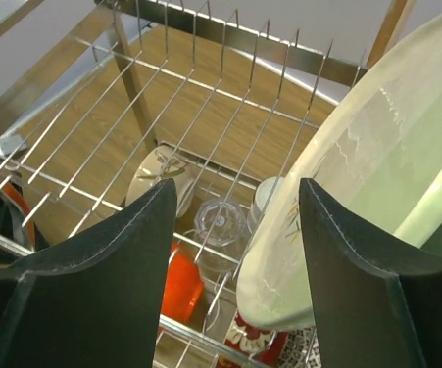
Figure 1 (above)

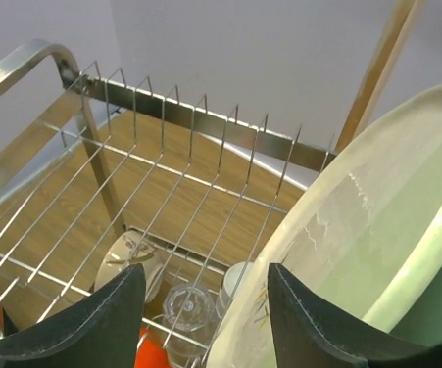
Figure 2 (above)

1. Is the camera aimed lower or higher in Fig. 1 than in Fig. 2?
Lower.
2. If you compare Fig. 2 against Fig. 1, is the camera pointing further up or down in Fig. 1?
Down.
